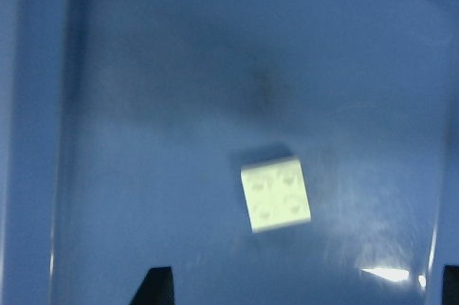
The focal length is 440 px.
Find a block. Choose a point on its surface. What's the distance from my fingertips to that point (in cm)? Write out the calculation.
Where the fingertips would meet: at (309, 272), depth ≈ 16.0 cm
Block: at (276, 193), depth ≈ 22.8 cm
Forward = object depth - fingertip depth = 22.8 - 16.0 = 6.8 cm
Right of the fingertips ≈ -1.2 cm
Down from the fingertips ≈ -1.6 cm
Straight-line distance = sqrt(forward^2 + right^2 + down^2) = sqrt(6.8^2 + (-1.2)^2 + (-1.6)^2) = 7.1 cm
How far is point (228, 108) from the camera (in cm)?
24.5
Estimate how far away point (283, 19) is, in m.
0.243
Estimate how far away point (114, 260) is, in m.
0.247
